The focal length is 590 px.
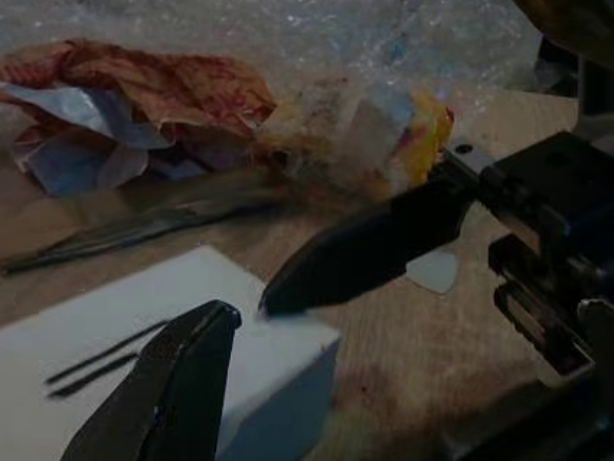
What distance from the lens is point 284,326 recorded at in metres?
0.18

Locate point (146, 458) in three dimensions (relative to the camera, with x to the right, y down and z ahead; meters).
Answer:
(-0.018, 0.026, 0.069)

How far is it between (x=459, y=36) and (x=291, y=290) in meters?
0.18

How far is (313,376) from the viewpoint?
6.89 inches

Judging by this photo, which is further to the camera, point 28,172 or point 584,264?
point 28,172

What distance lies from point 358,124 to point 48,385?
7.38 inches

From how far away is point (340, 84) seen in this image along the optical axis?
284 millimetres

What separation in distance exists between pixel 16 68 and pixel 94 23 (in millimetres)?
71

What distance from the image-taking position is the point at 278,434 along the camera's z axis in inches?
6.77

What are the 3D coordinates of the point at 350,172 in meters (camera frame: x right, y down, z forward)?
(0.023, -0.030, 0.304)

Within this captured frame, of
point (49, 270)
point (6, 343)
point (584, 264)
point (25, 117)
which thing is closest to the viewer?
point (584, 264)

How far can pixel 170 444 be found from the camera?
76 millimetres

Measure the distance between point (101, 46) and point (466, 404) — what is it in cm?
24.3

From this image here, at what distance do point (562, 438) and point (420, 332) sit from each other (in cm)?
10.2

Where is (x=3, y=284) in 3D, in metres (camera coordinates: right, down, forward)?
(-0.125, 0.023, 0.257)

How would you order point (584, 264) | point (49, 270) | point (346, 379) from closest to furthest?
point (584, 264) → point (346, 379) → point (49, 270)

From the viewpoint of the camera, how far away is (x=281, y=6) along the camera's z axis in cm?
29.7

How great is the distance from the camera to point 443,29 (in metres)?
0.30

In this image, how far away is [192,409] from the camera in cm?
8.4

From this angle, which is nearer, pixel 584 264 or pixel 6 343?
pixel 584 264

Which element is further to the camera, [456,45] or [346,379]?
[456,45]

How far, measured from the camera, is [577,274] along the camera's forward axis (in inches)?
5.40

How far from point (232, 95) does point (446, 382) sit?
0.574 ft
